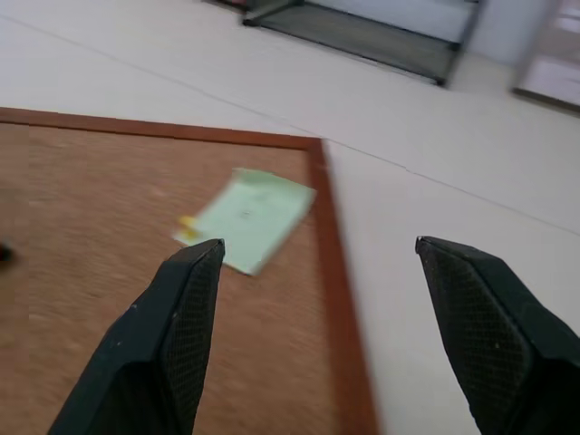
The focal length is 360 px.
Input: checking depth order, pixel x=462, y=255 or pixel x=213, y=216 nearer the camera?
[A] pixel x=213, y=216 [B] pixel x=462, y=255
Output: B
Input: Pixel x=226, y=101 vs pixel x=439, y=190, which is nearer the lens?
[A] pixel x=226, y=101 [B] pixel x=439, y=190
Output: B
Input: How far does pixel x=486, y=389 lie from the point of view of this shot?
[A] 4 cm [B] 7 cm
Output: B
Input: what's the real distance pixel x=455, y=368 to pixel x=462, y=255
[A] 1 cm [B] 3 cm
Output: B
